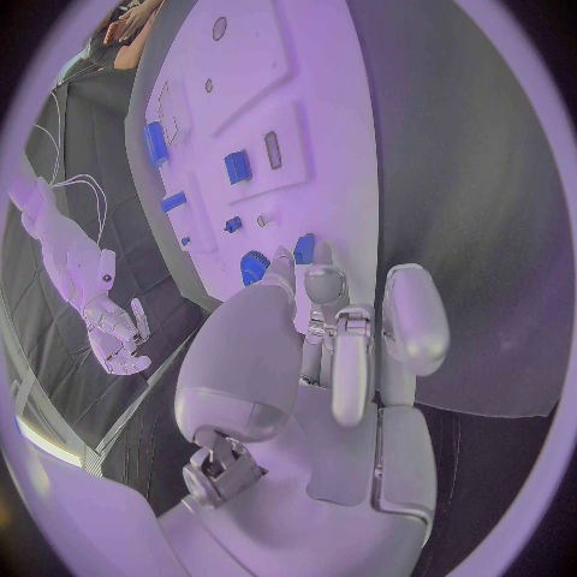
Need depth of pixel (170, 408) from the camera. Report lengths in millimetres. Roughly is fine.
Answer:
693 millimetres
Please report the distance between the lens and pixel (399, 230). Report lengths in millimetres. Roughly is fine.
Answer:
107 millimetres
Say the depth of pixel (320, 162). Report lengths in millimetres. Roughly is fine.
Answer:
106 millimetres
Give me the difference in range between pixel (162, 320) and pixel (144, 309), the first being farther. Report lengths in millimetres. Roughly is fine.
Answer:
159 millimetres
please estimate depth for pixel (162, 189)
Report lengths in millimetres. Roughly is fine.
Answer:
275 millimetres
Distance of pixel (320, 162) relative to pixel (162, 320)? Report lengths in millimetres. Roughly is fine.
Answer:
1363 millimetres
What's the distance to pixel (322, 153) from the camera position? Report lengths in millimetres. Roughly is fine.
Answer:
100 millimetres
